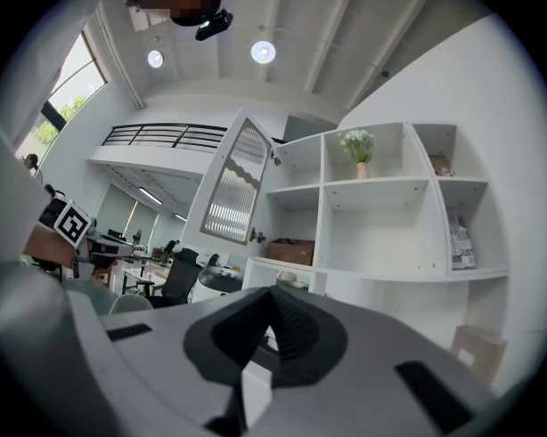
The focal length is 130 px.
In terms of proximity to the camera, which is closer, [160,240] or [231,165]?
[231,165]

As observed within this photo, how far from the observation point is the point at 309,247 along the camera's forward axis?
1.591ft

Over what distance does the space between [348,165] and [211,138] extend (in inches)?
112.04

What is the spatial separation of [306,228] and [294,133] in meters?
3.367

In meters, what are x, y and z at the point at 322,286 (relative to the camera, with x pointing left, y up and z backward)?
(-0.189, -0.264, -0.475)

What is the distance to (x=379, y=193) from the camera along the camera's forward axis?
1.434 feet

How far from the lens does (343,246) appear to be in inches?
22.93

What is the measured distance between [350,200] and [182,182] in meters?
3.416

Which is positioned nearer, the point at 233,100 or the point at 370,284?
the point at 370,284

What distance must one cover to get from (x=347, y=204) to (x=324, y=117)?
12.810 ft

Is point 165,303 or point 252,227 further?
point 165,303

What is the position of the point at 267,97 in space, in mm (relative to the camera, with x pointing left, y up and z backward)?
(150, 3339, -2948)

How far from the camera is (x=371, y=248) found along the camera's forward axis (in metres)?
0.511

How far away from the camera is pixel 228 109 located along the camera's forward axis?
277.4 centimetres

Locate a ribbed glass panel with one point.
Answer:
(233, 181)

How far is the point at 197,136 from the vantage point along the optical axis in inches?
94.31

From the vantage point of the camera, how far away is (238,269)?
21.225 feet

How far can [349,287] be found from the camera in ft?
3.482
